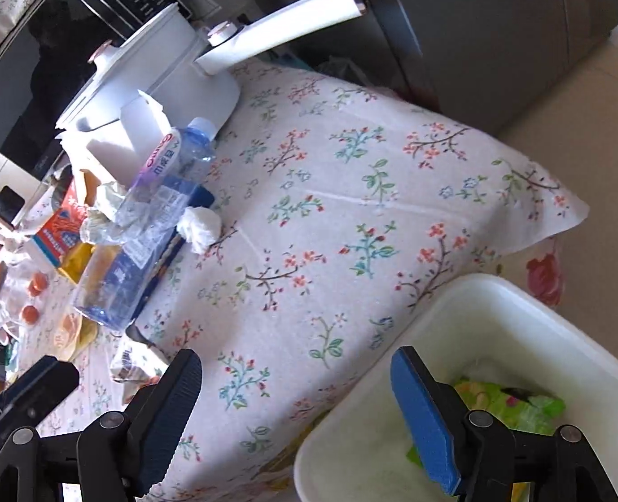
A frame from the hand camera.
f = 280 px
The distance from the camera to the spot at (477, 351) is 0.338m.
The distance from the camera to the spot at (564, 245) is 0.399m.
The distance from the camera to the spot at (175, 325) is 0.282m.
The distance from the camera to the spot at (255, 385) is 0.212m.
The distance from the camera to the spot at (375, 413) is 0.245m.
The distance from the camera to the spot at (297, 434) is 0.224m.
